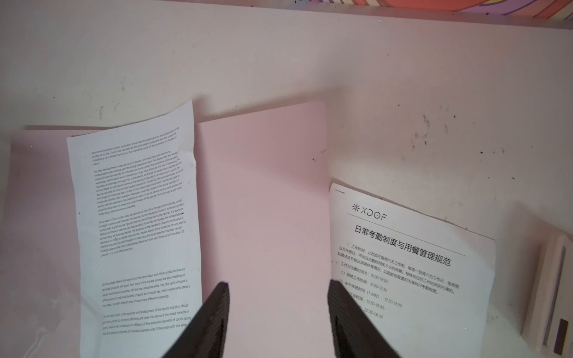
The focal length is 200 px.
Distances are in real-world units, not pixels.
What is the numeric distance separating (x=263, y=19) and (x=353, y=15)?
0.144 metres

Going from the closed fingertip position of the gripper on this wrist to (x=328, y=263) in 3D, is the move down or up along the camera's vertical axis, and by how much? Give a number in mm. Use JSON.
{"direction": "down", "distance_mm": 52}

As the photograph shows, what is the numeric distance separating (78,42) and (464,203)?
64.9cm

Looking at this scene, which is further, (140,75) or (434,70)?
(140,75)

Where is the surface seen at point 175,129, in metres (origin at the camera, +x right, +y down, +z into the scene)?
(-0.153, -0.072, 0.308)

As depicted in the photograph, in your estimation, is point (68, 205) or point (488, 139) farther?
point (68, 205)

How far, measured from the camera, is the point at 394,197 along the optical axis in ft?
0.872

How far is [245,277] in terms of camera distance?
0.868ft

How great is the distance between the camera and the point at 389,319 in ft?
0.799

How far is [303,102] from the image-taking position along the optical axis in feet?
0.980

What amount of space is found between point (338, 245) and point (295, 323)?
10.5 cm

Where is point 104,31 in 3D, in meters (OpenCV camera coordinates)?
(-0.299, -0.243, 0.352)

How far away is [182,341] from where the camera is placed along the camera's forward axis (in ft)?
0.204

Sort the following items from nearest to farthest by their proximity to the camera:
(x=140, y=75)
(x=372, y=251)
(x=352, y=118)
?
(x=372, y=251) < (x=352, y=118) < (x=140, y=75)

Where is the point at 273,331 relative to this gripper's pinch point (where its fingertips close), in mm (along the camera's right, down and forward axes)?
(-2, 129, 157)

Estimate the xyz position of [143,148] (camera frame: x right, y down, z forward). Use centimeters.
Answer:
(-20.0, -4.4, 30.7)

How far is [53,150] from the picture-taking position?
321 millimetres

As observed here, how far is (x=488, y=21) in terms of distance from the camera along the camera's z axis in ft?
0.987

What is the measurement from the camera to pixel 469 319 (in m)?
0.236

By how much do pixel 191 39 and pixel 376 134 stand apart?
1.070ft

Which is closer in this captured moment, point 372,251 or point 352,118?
point 372,251

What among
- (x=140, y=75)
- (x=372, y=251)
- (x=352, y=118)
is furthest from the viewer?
(x=140, y=75)

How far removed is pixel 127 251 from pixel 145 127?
17.3 centimetres

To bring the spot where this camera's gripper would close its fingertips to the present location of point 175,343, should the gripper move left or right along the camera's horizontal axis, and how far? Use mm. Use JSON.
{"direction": "left", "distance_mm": 29}

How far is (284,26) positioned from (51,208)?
44.7 centimetres

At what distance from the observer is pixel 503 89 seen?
0.277 meters

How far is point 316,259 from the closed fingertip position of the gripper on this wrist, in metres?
0.182
